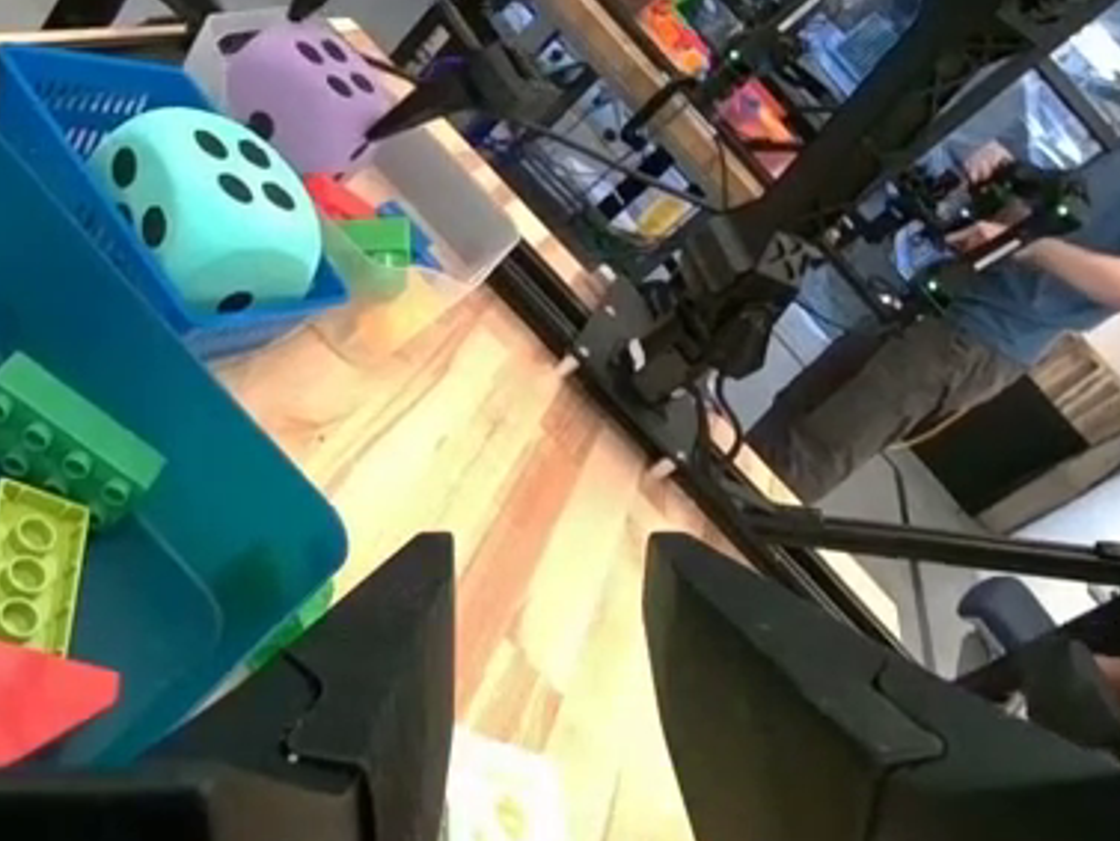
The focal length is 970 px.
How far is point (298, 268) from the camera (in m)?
0.426
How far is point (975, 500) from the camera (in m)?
4.591
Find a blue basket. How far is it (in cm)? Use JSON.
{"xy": [69, 96], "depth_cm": 43.4}
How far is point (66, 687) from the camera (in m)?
0.271
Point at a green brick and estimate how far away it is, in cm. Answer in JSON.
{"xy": [49, 438], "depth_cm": 32.7}
